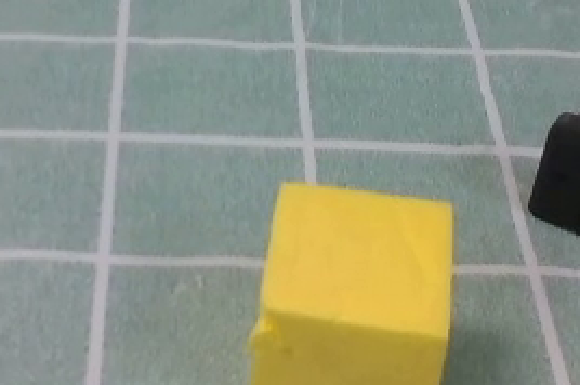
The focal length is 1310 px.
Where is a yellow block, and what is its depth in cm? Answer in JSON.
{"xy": [351, 306], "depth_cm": 23.9}
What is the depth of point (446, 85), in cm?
34.5
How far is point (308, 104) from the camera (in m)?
0.337
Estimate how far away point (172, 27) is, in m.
0.361
